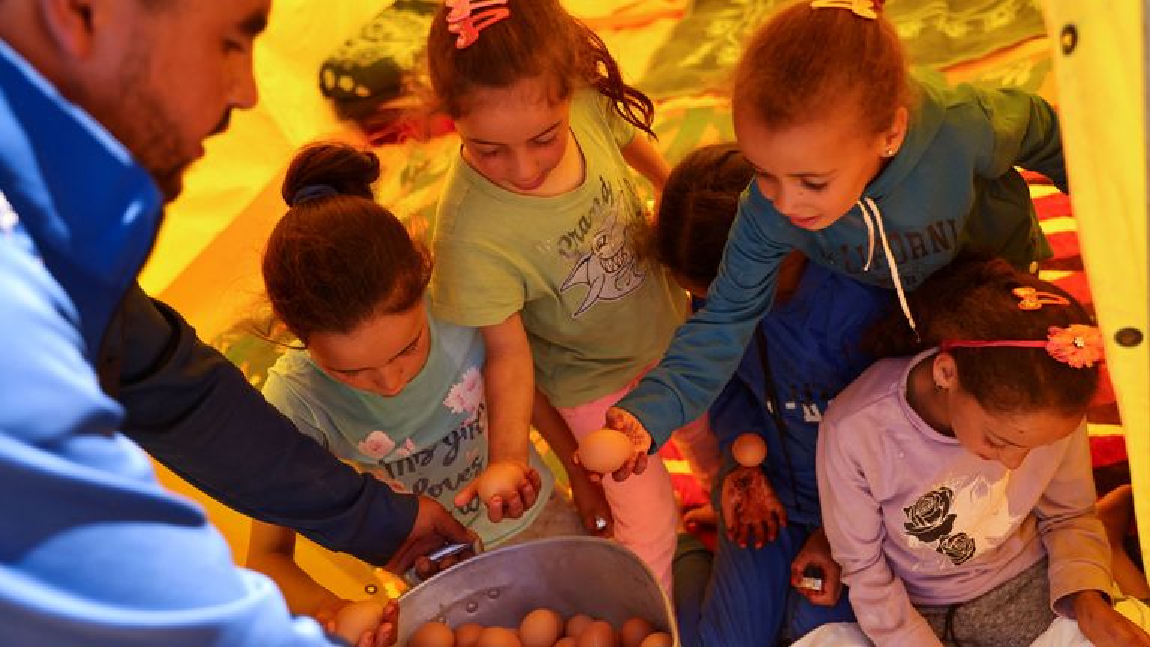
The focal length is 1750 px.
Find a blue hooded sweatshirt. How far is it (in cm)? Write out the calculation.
Position in the image: (873, 234)
Opposite edges: (617, 405), (1053, 117)
Size in the image = √((1053 - 617)² + (405 - 117)²) = 523 px
Physical size ≈ 52.3 cm
Distance from the camera = focal length · physical size / size in the image = 1750 · 52.3 / 523 = 175.0 cm
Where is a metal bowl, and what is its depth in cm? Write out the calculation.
Position in the image: (541, 584)
Opposite edges: (400, 599), (658, 581)
Size in the image = √((658 - 400)² + (599 - 581)²) = 259 px
Physical size ≈ 25.0 cm
Distance from the camera = focal length · physical size / size in the image = 1750 · 25.0 / 259 = 168.9 cm
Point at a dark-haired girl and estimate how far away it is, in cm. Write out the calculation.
Position in the image: (378, 369)
Opposite edges: (301, 153), (485, 544)
Size in the image = √((485 - 301)² + (544 - 153)²) = 432 px
Physical size ≈ 46.3 cm
Distance from the camera = focal length · physical size / size in the image = 1750 · 46.3 / 432 = 187.6 cm
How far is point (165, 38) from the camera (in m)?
1.275
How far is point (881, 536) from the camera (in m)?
1.856
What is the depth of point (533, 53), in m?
1.808
